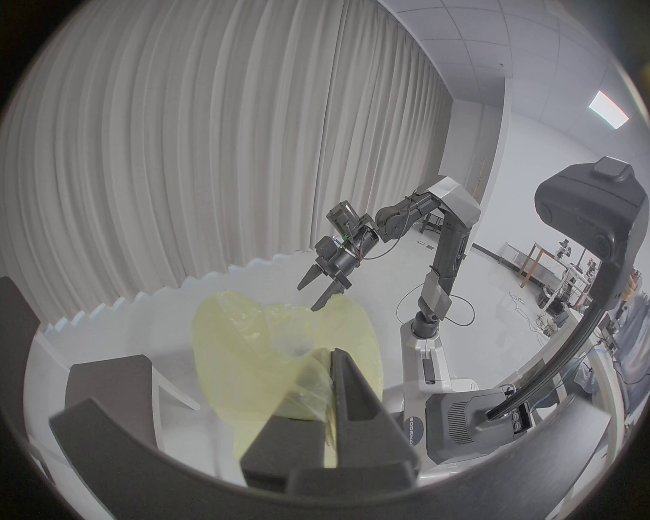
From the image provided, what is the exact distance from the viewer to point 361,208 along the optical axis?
2.00 meters

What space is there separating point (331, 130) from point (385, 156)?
0.80 meters

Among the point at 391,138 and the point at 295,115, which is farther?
the point at 391,138

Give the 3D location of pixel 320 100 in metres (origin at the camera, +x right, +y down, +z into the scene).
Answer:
(-0.031, -1.248, 1.066)

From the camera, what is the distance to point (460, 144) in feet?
7.11

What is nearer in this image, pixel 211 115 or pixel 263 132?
pixel 211 115

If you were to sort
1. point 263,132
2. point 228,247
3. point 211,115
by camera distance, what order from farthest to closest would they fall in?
1. point 228,247
2. point 263,132
3. point 211,115

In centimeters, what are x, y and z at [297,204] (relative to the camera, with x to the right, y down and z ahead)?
(-24.0, -49.2, 147.2)

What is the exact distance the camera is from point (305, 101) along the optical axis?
1005 mm

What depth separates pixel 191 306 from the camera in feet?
3.23

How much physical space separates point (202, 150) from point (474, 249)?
4103mm

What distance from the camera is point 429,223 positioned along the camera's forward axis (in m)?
3.45

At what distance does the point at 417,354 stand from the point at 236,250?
137.2cm

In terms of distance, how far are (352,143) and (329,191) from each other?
1.733 feet

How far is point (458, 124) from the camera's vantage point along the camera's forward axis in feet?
6.68

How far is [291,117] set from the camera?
1.06 meters

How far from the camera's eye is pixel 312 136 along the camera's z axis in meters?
1.21

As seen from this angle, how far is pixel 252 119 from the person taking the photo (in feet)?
2.98

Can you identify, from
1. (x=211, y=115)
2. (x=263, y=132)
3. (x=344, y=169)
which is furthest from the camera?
(x=344, y=169)

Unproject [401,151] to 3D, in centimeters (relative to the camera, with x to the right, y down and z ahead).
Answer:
(95.7, -136.8, 185.7)

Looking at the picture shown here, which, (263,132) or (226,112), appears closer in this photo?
(226,112)

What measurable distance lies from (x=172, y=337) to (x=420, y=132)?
3.31 metres

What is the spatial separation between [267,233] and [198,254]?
1.874ft
